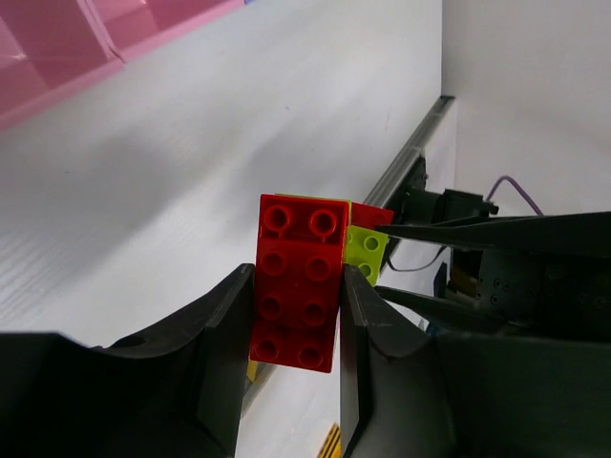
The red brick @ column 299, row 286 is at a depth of 13.5 centimetres.
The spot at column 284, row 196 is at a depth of 13.3 centimetres.
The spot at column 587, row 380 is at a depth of 3.1 centimetres.
